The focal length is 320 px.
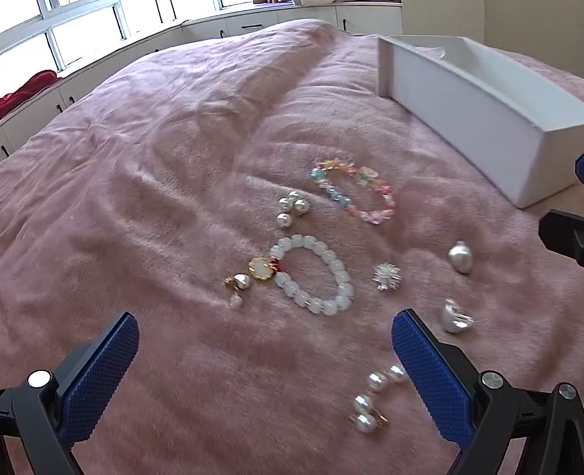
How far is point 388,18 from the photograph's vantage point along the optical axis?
1.307 metres

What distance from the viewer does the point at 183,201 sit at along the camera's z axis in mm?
281

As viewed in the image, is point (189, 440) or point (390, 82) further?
point (390, 82)

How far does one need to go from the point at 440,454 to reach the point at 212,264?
209mm

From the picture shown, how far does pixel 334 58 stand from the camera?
0.561 m

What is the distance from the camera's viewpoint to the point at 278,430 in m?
0.154

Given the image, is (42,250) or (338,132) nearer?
(42,250)

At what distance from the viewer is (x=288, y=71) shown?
49.2 centimetres

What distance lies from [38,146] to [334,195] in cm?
76.7

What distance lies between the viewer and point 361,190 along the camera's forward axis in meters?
0.283

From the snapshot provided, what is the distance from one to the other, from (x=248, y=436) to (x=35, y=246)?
11.98 inches

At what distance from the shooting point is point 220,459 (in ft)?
0.458

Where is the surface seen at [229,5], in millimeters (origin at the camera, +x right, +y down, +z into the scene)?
(-472, -1936, 2069)

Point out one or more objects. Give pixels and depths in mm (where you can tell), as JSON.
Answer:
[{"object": "empty white box", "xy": [485, 118], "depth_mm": 262}, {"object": "pastel bead bracelet", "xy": [355, 190]}, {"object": "white bead bracelet", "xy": [313, 275]}, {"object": "sparkly brooch", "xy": [387, 276], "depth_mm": 227}, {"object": "pink blanket", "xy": [105, 231], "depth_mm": 246}]

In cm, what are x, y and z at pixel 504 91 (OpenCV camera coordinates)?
(33.0, -21.4, 36.1)

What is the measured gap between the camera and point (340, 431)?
0.506 feet

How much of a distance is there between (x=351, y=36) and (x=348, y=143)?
661 mm

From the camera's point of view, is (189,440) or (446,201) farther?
(446,201)
